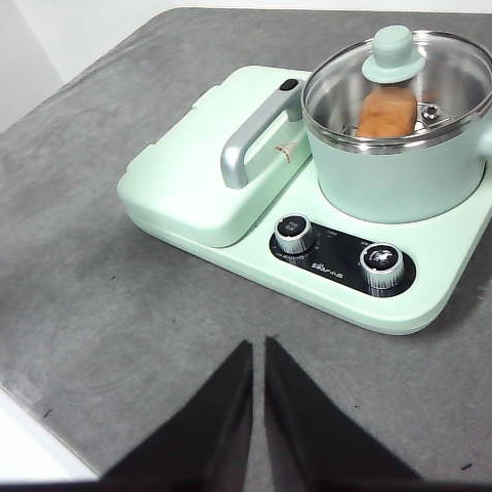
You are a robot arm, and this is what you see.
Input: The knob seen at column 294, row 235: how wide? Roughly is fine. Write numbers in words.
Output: Three centimetres.
